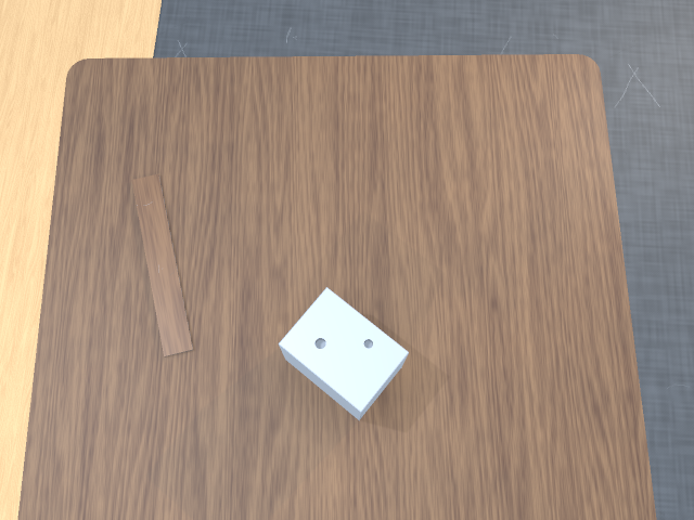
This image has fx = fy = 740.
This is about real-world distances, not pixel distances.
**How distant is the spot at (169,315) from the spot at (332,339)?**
13 cm

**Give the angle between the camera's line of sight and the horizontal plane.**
73 deg

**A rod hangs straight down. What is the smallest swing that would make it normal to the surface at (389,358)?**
0 deg

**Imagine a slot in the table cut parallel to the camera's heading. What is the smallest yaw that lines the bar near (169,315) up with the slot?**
15 deg

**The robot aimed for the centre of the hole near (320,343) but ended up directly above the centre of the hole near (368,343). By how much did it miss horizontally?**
3 cm

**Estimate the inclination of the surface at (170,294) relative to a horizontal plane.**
0 deg

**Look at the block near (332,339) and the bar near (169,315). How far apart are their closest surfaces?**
6 cm

